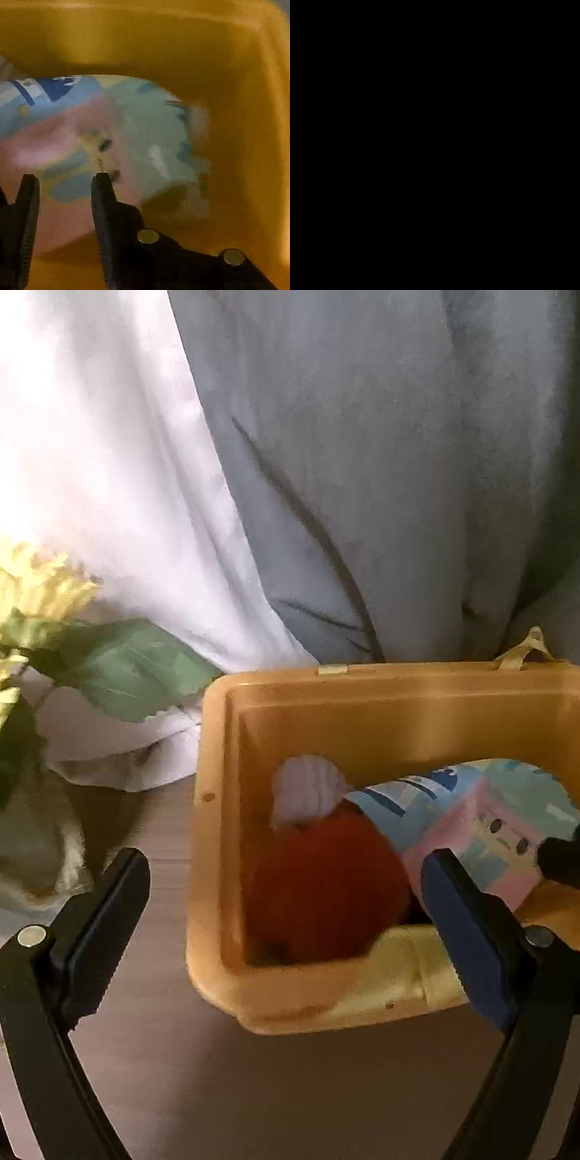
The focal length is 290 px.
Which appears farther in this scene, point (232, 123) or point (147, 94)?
point (232, 123)

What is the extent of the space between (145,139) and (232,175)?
0.297ft

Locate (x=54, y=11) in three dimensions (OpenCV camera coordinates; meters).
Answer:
(-0.060, -0.094, 0.178)

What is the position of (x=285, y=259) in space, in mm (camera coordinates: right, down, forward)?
(77, 61, 130)

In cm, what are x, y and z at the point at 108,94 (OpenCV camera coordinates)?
(-2.2, -3.1, 17.3)

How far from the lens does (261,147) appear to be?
0.610 ft

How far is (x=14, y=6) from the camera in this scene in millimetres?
172

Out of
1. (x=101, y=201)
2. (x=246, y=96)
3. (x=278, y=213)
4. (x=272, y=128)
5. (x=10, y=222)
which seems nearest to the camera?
(x=10, y=222)

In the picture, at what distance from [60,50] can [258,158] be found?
17.2cm

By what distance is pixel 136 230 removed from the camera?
9.2cm

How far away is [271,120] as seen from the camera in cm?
17.6

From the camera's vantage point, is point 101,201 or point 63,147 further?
point 63,147

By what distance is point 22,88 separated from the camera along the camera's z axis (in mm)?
161

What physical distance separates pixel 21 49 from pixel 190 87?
152 millimetres

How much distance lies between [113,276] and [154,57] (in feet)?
0.59

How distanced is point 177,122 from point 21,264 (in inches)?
4.99

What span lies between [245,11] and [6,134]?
0.18 metres

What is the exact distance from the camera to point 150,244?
0.273 feet

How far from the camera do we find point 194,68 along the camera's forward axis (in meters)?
0.23

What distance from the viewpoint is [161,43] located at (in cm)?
20.7

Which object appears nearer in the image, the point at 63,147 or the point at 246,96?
the point at 63,147

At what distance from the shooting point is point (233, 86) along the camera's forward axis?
0.24 meters

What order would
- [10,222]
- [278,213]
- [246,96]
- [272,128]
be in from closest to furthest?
[10,222] → [278,213] → [272,128] → [246,96]
